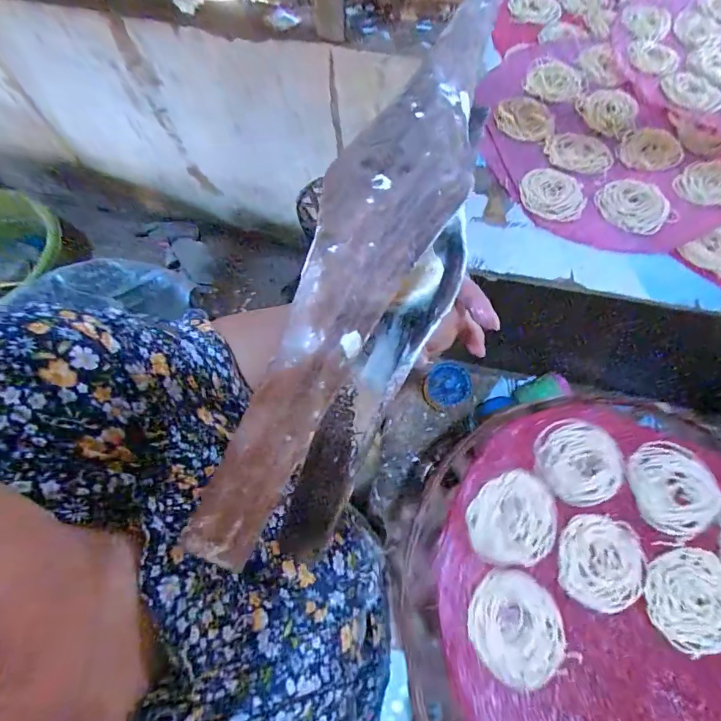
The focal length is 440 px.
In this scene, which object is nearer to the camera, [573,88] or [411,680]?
[411,680]

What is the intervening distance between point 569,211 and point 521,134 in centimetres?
12.6

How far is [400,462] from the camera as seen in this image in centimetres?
61.6

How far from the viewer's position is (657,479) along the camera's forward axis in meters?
0.397

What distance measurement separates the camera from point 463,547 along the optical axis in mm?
385

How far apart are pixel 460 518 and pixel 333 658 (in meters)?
0.156

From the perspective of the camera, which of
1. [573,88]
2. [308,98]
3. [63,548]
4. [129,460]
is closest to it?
[63,548]

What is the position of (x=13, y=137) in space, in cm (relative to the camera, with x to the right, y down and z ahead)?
(-109.6, -70.7, 140.2)

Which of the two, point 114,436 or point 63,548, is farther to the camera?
point 114,436

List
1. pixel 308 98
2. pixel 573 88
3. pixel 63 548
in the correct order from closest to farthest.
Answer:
1. pixel 63 548
2. pixel 573 88
3. pixel 308 98

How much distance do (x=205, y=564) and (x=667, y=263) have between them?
1.688 feet

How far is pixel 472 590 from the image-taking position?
371mm

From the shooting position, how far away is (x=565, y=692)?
1.124 ft

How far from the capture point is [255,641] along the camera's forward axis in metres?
0.243

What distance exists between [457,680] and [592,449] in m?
0.228

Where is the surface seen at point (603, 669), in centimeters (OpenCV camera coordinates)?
(19.5, 24.6, 34.9)

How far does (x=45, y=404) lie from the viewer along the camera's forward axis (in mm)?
197

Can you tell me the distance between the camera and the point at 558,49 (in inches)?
22.50

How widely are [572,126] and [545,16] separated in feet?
0.726

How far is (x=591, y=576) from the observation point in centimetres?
37.1

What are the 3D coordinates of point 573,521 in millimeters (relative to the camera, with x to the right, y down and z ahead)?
(191, 144, 388)

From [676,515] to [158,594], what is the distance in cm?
41.9

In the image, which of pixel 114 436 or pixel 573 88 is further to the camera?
pixel 573 88
